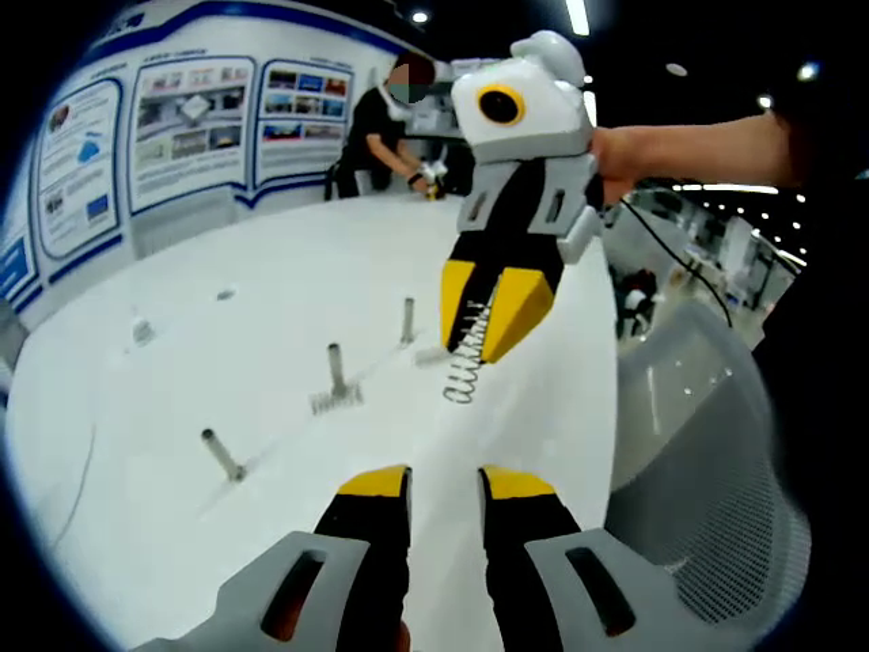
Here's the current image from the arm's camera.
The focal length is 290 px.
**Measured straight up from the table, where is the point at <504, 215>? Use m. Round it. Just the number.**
0.19

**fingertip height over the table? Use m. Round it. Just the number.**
0.10

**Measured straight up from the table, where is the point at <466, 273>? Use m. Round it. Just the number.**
0.16

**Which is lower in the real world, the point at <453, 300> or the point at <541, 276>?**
point at <453, 300>

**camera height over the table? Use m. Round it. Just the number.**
0.21

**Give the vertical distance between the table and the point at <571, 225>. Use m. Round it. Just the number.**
0.20

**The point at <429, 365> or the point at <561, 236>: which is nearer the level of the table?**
point at <429, 365>

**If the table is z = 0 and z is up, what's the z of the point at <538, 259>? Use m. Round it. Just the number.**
0.18

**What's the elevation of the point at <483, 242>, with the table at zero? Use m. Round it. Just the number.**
0.17

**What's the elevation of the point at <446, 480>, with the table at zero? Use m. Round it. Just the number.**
0.00

